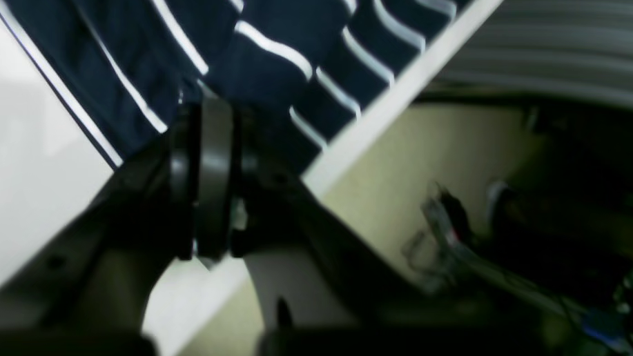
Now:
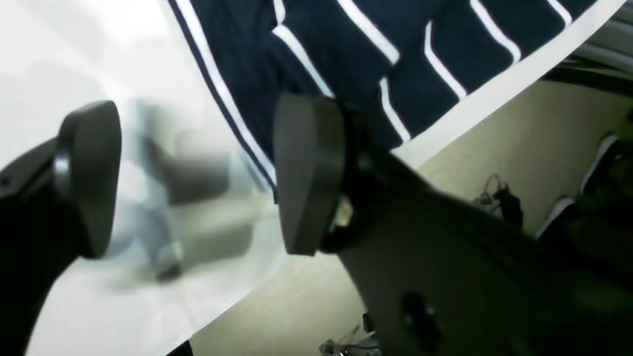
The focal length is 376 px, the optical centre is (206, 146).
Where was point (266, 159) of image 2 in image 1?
hidden
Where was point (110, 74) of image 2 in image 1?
[36, 174]
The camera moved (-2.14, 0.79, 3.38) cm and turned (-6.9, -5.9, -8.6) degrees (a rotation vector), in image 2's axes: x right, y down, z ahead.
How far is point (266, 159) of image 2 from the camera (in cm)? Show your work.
Same point in image 1: hidden, so can't triangulate
Depth ~ 15.6 cm
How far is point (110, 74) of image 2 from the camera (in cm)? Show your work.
Same point in image 1: (36, 174)
Lens distortion: small
Without the rotation = (36, 174) rotated by (6.9, 5.9, 8.6) degrees = (81, 107)
Disparity in y = 107 - 74 = 33 px
Pixels from centre = 107 - 146 = -39 px
Depth = (focal length * move down - pixels from centre * move ahead) / disparity = (376 * 0.79 - (-39) * 3.38) / 33 = (297.04 - (-131.82)) / 33 = 428.86 / 33 = 13.0 cm
